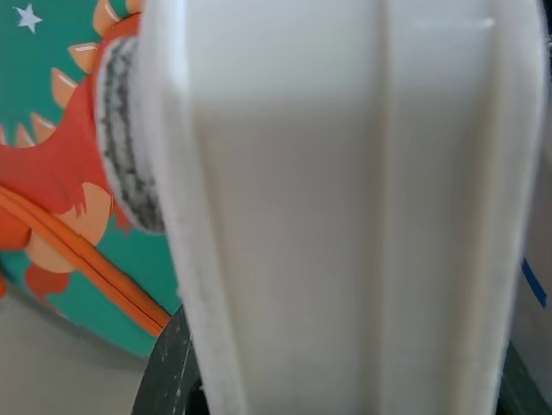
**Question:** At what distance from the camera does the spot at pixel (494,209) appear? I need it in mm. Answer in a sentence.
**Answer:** The distance from the camera to the spot at pixel (494,209) is 56 mm.

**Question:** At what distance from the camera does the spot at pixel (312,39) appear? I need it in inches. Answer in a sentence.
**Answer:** The estimated depth of the spot at pixel (312,39) from the camera is 2.0 in.

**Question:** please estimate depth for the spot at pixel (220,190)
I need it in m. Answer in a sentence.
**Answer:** The spot at pixel (220,190) lies at roughly 0.054 m from the camera.

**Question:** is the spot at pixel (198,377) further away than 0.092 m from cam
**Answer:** No.

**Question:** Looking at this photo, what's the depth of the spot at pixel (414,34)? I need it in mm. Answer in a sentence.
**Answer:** In camera coordinates, the spot at pixel (414,34) has a depth of 50 mm.

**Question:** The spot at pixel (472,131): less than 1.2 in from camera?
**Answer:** No.

